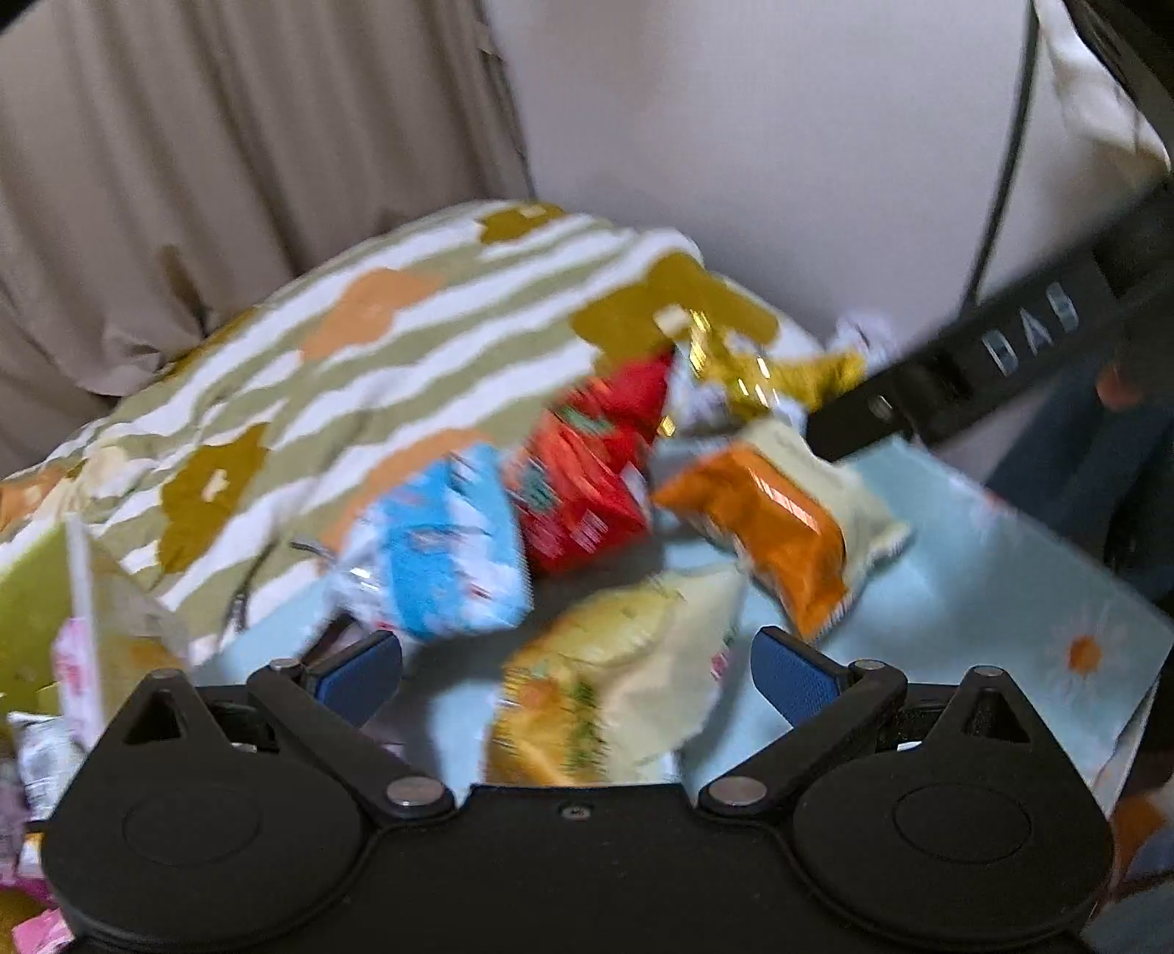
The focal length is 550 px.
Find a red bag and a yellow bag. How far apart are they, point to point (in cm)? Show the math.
Red bag: pixel (588, 470), depth ≈ 22.7 cm
Yellow bag: pixel (610, 683), depth ≈ 17.1 cm
Gap across the image ≈ 7.3 cm
Depth gap = 22.7 - 17.1 = 5.6 cm
Total distance = √(gap across the image² + depth gap²) = √(7.3² + 5.6²) = 9.2 cm
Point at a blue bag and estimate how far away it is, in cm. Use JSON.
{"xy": [441, 551], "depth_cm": 20.7}
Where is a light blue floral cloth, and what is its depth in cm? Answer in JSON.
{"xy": [991, 588], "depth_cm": 21.2}
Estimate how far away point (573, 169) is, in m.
1.100
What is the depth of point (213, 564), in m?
0.547
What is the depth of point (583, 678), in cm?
17.2
